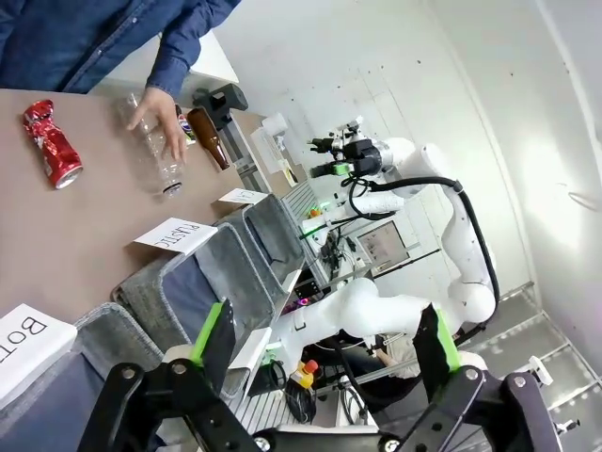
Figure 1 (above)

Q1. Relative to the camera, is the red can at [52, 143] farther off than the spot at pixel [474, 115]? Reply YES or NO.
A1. NO

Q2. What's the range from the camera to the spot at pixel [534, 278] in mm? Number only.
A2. 3404

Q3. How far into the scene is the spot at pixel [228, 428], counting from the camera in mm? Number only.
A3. 75

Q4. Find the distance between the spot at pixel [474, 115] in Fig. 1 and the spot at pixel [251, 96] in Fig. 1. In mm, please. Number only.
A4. 2399

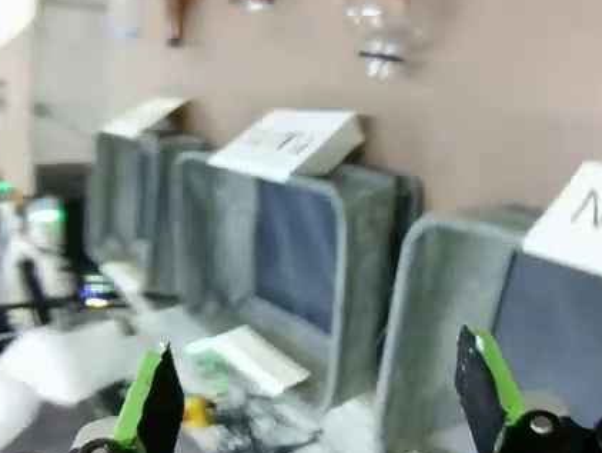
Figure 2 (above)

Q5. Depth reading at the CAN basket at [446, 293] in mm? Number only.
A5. 408

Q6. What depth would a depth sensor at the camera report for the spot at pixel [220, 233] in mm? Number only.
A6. 659

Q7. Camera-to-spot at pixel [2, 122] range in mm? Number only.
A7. 1984

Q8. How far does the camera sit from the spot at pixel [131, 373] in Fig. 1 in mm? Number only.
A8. 88

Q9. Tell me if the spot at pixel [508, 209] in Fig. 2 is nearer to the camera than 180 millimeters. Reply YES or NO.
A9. NO

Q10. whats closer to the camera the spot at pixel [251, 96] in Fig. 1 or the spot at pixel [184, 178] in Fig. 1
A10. spot at pixel [184, 178] in Fig. 1

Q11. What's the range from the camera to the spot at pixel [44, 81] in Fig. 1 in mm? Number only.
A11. 441

